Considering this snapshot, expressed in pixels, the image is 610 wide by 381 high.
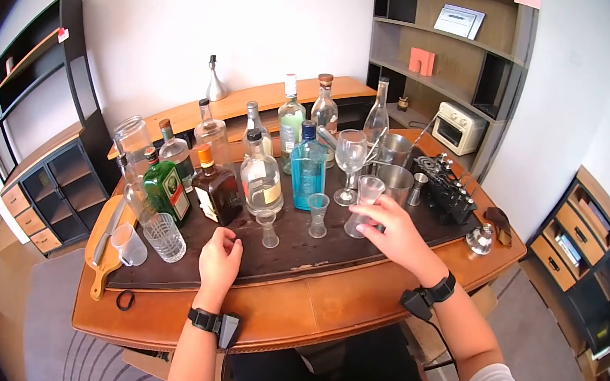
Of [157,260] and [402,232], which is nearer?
[402,232]

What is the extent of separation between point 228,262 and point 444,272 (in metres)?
0.38

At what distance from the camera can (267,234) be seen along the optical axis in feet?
1.71

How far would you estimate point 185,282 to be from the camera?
0.46 meters

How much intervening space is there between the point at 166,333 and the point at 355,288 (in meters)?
0.41

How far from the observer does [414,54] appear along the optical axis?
1.33 metres

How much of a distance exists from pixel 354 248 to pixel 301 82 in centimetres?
102.6

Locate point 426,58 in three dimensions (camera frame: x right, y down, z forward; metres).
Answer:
(0.828, -0.930, 1.288)

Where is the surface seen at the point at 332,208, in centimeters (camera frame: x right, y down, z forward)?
(7.2, 4.7, 62.4)

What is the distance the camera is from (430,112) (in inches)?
66.36

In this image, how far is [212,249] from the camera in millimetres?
401

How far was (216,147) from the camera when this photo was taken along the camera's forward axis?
0.65 m

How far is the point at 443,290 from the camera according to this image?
30.5cm

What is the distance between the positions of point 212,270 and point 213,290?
38 millimetres

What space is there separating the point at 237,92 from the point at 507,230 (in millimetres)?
1603

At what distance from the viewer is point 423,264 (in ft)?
1.07

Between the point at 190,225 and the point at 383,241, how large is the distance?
0.48 meters

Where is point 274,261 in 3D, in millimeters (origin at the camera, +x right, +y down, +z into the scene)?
(-69, 157, 504)

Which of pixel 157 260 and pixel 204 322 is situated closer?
pixel 204 322

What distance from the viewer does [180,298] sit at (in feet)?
1.34
